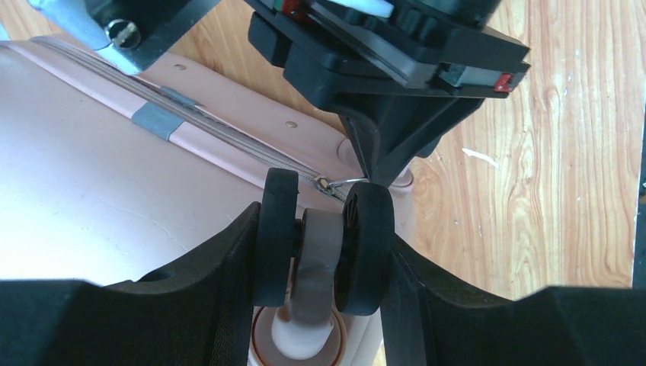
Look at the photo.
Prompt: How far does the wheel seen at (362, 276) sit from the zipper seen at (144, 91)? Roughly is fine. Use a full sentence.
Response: Measured in 3D, the distance from the zipper seen at (144, 91) to the wheel seen at (362, 276) is 21 centimetres.

